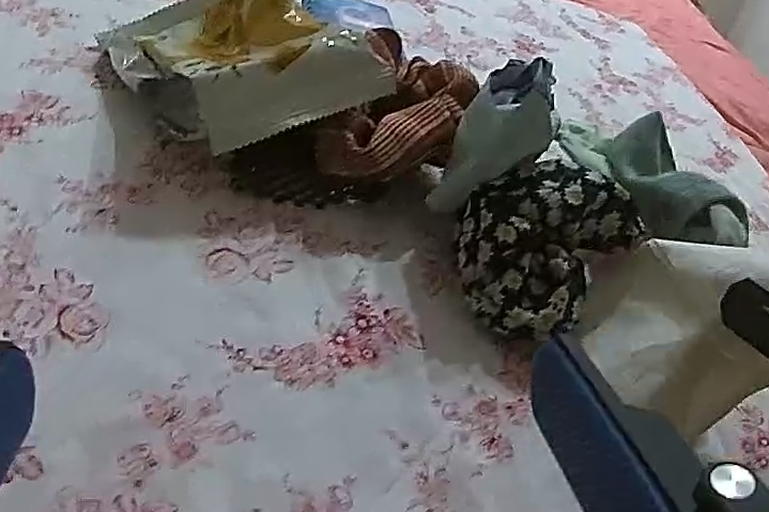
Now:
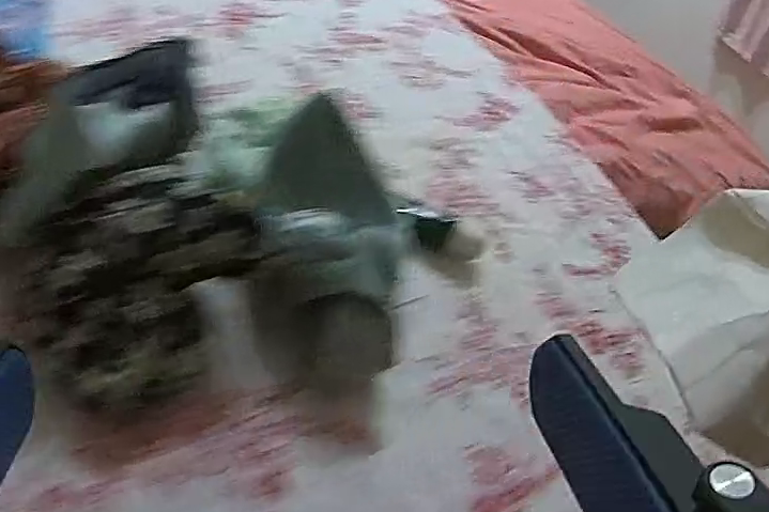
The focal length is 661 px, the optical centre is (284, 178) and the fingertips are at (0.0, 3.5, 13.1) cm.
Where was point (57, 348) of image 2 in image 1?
[487, 291]
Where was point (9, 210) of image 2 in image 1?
[449, 179]
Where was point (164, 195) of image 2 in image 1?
[578, 179]
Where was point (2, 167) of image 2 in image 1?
[431, 144]
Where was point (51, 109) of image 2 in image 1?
[469, 103]
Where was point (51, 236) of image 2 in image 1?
[491, 203]
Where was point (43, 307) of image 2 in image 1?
[479, 257]
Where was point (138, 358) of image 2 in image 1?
[555, 302]
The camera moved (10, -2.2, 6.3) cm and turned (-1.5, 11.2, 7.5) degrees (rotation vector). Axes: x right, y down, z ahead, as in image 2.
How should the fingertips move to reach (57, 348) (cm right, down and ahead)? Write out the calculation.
In image 1: (487, 291)
Lens distortion: too large to triangulate
Depth by eye ≈ 18.2 cm
Right of the camera ≈ -6.7 cm
Down from the camera ≈ 5.0 cm
From the fingertips = (right, down, depth) - fingertips = (-6.7, 5.0, 18.2) - (0.0, 3.5, 13.1) = (-6.7, 1.5, 5.1) cm
Would the fingertips close on that exact spot? no
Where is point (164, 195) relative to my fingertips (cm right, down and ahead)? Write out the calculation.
In image 1: (578, 179)
Lens distortion: too large to triangulate
Depth by eye ≈ 19.3 cm
Right of the camera = (x - centre x) · depth / focal length = (164 - 284) · 19.3 / 661 = -3.5 cm
Down from the camera = (y - centre y) · depth / focal length = (195 - 178) · 19.3 / 661 = 0.5 cm
From the fingertips = (right, down, depth) - fingertips = (-3.5, 0.5, 19.3) - (0.0, 3.5, 13.1) = (-3.5, -3.0, 6.2) cm
Would the fingertips close on that exact spot? no
